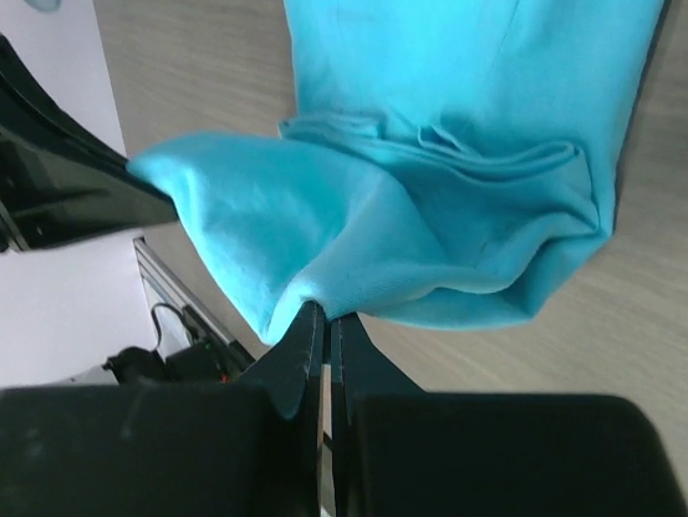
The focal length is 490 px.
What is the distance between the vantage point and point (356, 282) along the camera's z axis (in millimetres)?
138

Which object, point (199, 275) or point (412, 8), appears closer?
point (412, 8)

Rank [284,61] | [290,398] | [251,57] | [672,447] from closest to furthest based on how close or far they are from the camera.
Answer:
[290,398] → [672,447] → [284,61] → [251,57]

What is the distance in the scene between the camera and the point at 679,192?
0.17 m

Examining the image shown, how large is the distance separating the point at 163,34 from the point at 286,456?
0.52 m

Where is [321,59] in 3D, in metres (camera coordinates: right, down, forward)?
(-0.014, -0.120, 0.292)

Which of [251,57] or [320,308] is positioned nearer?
[320,308]

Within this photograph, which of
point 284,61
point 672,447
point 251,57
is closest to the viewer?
point 672,447

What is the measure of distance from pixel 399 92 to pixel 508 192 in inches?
3.19

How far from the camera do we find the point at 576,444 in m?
0.03

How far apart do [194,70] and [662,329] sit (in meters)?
0.42

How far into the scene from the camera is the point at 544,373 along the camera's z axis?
9.84 inches

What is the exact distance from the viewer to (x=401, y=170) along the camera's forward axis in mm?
254

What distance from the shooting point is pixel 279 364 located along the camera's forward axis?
92mm

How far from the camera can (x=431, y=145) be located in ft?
0.78

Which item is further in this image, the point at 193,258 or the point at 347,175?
the point at 193,258

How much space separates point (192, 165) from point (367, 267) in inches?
5.41

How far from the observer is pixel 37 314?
2.602ft

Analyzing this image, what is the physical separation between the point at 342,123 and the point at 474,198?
99 mm

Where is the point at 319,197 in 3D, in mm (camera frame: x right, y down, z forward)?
(-13, -30, 242)

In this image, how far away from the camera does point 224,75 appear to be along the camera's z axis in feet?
1.33

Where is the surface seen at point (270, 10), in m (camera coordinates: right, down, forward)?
(-0.050, -0.168, 0.326)

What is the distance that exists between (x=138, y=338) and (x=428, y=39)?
0.88 m
